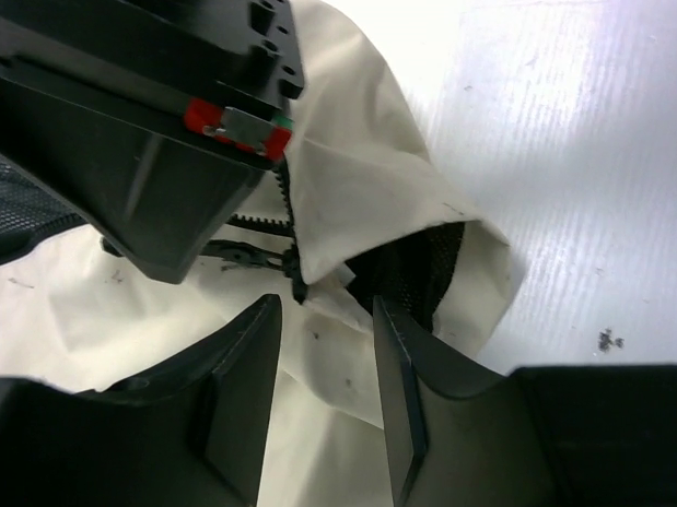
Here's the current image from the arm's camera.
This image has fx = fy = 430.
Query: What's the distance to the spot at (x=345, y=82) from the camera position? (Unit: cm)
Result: Around 17.1 centimetres.
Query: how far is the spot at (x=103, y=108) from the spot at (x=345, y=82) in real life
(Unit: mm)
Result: Close to 114 millimetres.
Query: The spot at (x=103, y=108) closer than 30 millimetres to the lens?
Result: no
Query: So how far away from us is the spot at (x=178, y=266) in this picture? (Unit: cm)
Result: I'd estimate 13.6 centimetres.
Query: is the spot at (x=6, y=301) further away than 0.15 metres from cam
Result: yes
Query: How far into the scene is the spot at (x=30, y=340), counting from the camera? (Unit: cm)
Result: Somewhere near 22.9 centimetres.
